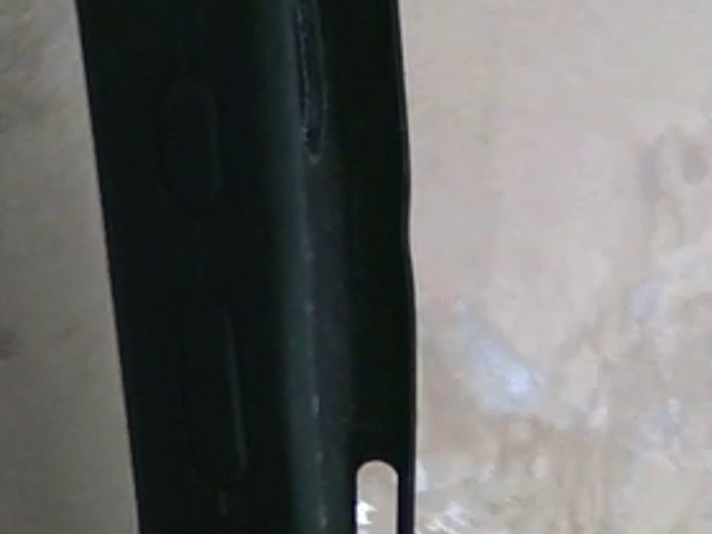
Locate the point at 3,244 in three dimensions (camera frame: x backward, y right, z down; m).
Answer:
(-0.133, -0.048, -0.003)

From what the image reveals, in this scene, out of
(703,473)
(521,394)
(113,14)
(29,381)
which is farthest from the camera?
(703,473)

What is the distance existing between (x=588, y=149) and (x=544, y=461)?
0.07 meters

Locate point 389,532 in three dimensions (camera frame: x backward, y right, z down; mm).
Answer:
(-129, 4, 34)

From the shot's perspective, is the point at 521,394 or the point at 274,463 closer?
the point at 274,463

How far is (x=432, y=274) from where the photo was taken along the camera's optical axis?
195 mm

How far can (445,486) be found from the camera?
7.86 inches

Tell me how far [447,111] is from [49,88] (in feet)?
0.27

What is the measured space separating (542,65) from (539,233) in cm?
3.4

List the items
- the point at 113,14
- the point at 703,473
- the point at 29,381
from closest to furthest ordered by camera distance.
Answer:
the point at 113,14, the point at 29,381, the point at 703,473

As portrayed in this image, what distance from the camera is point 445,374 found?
0.20 m

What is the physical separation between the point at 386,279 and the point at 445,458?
9.5cm

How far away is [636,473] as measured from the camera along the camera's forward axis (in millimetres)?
248

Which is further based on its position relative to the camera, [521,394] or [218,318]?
[521,394]

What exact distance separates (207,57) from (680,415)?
23.1cm

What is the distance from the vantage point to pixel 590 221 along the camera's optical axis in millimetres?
230

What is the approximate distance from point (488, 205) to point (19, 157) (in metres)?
0.10

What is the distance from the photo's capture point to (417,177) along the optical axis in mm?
190

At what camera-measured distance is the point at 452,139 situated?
0.20 metres

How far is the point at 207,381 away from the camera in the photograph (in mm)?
57

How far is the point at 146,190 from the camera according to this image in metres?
0.05

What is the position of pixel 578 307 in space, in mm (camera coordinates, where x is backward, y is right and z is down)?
(-228, 48, 9)
